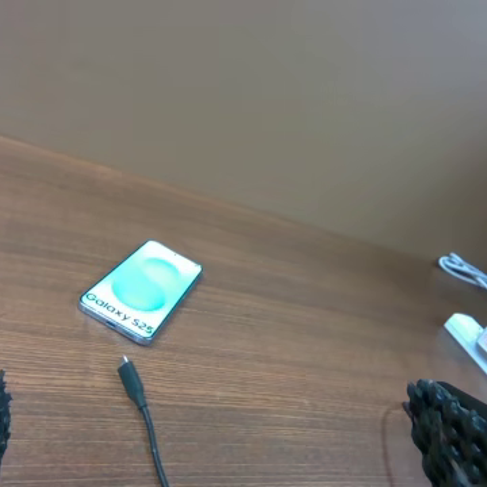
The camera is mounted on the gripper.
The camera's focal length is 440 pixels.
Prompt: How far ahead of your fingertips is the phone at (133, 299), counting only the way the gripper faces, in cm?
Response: 25.4 cm

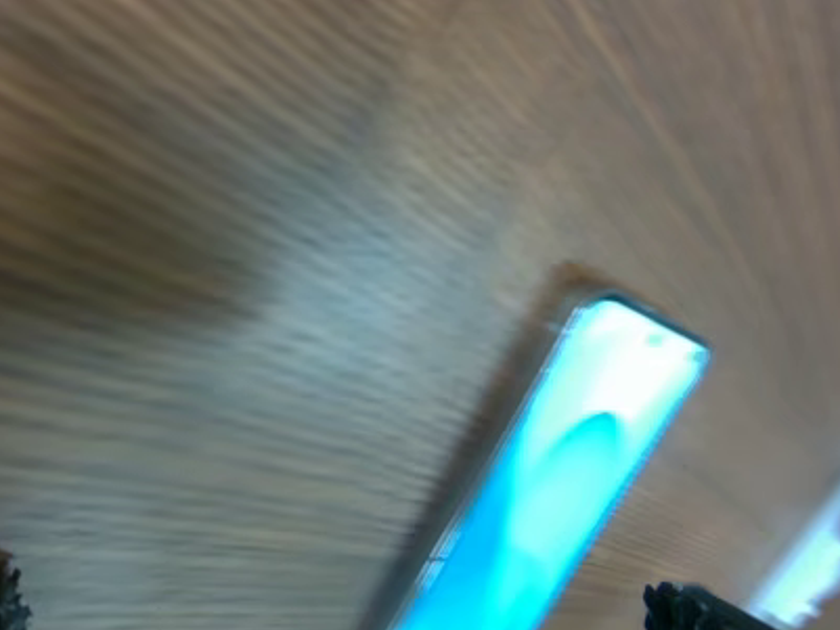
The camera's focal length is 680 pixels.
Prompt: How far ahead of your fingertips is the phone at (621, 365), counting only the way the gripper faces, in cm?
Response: 7.4 cm

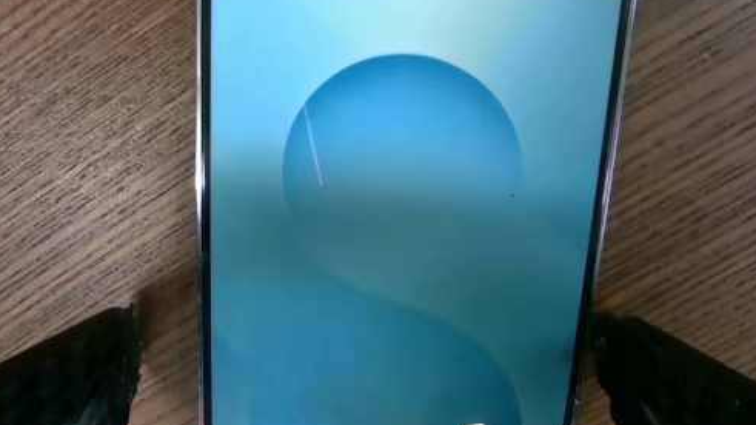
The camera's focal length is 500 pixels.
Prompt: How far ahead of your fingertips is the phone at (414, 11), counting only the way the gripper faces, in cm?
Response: 1.2 cm

